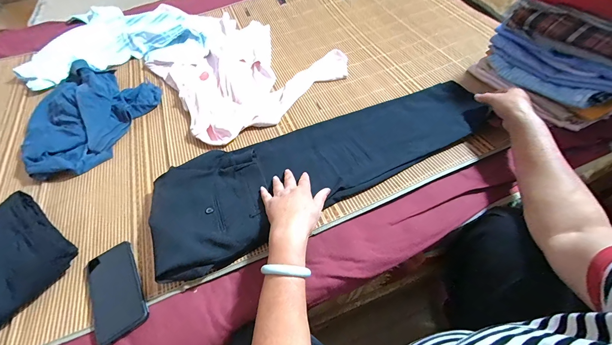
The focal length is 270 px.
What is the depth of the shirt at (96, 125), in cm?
68.9
